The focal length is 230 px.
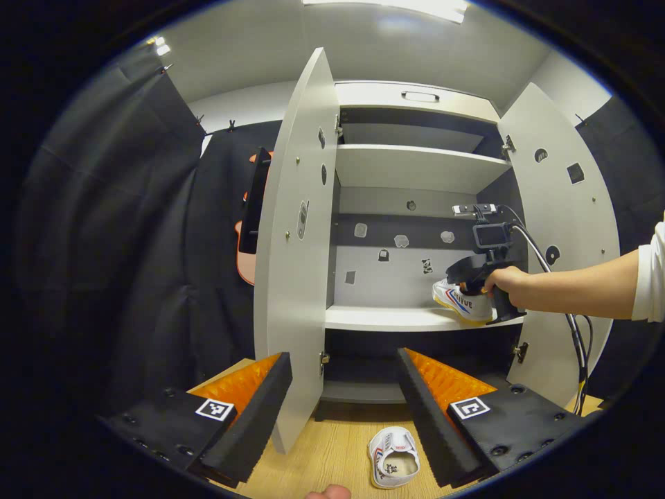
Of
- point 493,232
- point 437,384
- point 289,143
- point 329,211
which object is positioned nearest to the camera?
point 437,384

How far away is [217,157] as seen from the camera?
0.93 meters

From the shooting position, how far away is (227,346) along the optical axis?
32.03 inches

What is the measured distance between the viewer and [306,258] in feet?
0.94

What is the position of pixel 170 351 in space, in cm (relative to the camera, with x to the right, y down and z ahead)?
(-59.4, 41.3, 56.0)

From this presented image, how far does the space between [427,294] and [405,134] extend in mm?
580

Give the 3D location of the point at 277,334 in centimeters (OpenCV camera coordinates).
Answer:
(-5.2, 9.0, 19.0)

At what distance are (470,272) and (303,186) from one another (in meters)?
0.30

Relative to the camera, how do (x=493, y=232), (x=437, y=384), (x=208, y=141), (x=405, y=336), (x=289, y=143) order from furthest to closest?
1. (x=208, y=141)
2. (x=405, y=336)
3. (x=493, y=232)
4. (x=289, y=143)
5. (x=437, y=384)

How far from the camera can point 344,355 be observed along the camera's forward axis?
2.046 feet

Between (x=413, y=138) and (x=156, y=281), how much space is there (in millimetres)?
1036

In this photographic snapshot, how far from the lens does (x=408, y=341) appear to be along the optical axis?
625 millimetres

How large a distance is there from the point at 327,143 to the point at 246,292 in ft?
2.45

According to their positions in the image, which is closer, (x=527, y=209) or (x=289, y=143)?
(x=289, y=143)

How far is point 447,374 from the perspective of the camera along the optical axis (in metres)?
0.09

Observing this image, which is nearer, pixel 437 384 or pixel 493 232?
pixel 437 384

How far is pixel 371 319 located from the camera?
17.99 inches

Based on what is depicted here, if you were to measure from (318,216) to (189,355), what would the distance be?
33.14 inches

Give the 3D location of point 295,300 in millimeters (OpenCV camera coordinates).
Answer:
(-42, 65, 243)

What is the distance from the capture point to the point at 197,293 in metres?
0.78

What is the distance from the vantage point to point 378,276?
0.66 meters

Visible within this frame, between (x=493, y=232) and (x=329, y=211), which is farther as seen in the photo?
(x=329, y=211)

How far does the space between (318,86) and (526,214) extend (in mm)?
513
